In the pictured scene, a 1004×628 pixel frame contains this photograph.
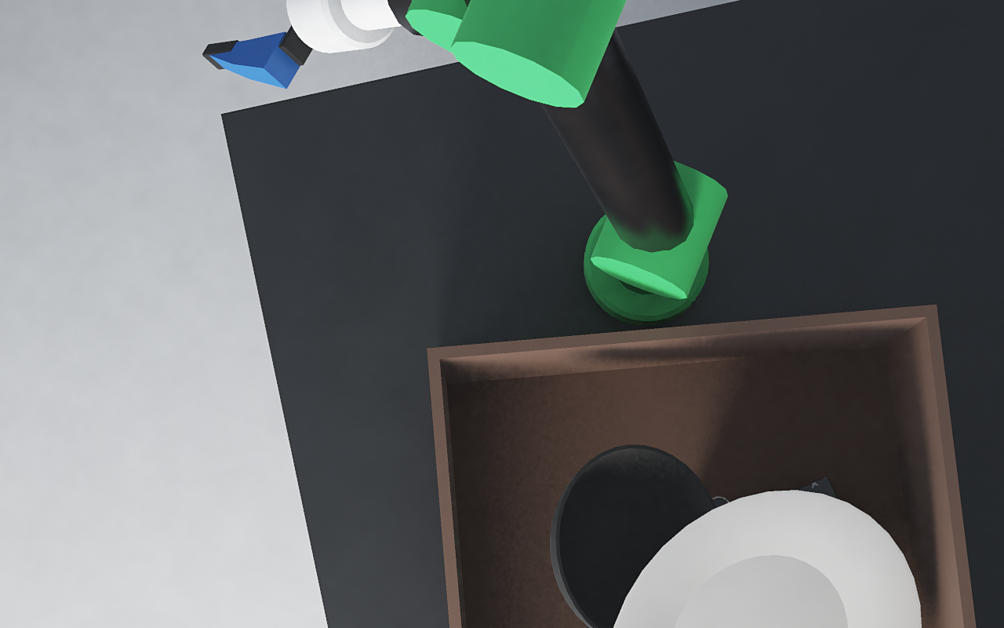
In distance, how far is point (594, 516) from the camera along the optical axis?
1534mm

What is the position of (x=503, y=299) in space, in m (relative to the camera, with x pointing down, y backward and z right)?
(-0.013, -1.679, 0.002)

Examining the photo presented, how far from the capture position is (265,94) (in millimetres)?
2553

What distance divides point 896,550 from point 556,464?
308mm

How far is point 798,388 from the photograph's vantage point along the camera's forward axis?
1663 millimetres

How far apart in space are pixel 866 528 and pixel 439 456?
33.5 centimetres

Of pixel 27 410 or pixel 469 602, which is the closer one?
pixel 469 602

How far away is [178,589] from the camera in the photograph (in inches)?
96.57

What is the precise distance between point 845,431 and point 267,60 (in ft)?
2.088

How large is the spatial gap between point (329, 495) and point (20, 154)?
3.539 feet

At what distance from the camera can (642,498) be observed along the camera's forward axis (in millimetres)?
1550

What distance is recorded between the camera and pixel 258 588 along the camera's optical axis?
8.047 feet

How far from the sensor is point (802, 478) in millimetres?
1651

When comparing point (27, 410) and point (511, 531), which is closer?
point (511, 531)

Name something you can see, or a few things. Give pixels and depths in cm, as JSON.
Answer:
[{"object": "bowl", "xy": [619, 525], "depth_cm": 154.5}]

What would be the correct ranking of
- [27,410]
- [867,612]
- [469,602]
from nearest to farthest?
[867,612]
[469,602]
[27,410]

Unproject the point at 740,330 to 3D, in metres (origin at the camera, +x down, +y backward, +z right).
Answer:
(0.013, -1.502, 0.187)

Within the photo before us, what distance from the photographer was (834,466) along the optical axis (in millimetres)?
1652
